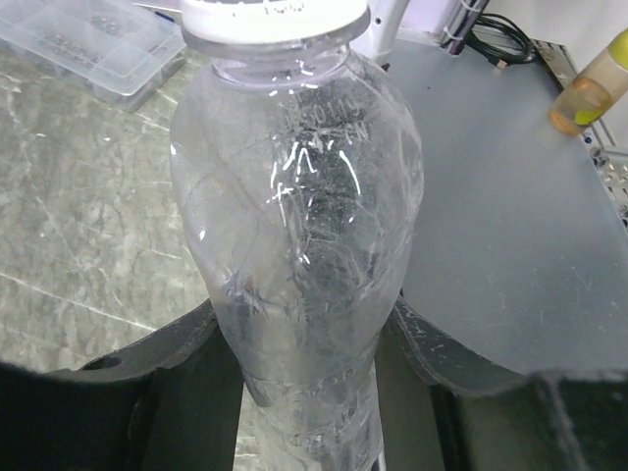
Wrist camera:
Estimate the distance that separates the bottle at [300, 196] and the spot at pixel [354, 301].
Somewhere around 2.5 cm.
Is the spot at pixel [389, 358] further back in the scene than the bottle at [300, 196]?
yes
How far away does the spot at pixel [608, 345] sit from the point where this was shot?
Its depth is about 50.1 cm.
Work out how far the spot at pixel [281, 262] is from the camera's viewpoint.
Maybe 7.9 cm.
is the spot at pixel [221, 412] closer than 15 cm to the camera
yes
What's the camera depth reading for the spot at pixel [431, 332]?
Roughly 9.6 cm.
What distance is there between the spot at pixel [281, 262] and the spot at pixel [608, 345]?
Just about 57.6 cm.
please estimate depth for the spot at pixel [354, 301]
Approximately 8.5 cm.
